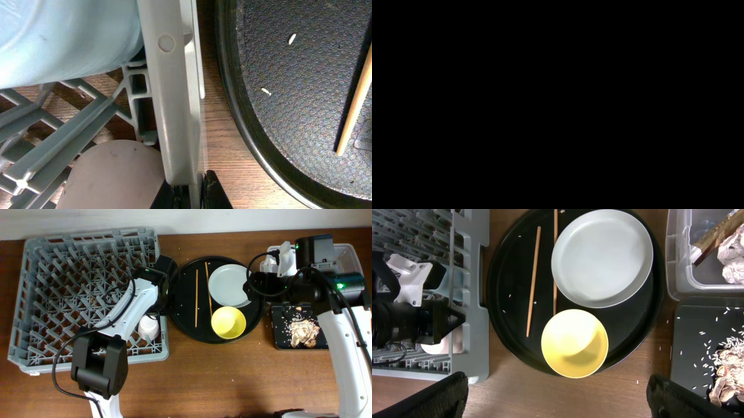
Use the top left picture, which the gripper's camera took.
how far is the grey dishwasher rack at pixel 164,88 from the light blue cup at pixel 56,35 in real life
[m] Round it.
My estimate is 0.03 meters.
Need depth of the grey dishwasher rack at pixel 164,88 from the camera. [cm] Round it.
Its depth is about 6 centimeters.
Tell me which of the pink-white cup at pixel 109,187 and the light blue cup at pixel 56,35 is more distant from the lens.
The pink-white cup is further away.
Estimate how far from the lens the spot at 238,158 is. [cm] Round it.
It's 18 centimeters away.
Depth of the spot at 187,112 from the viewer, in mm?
Estimated at 61 millimeters.
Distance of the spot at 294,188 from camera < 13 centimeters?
No
